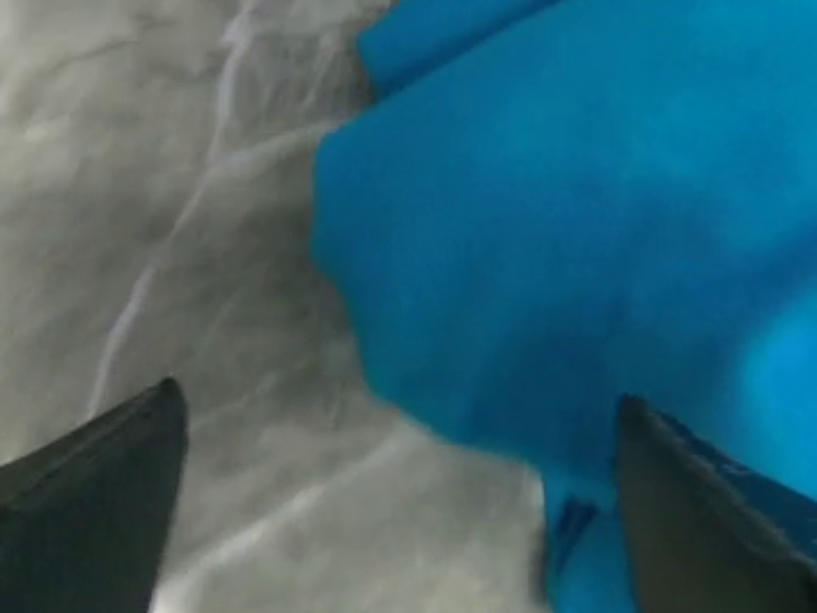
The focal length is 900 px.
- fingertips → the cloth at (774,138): 7.3 centimetres
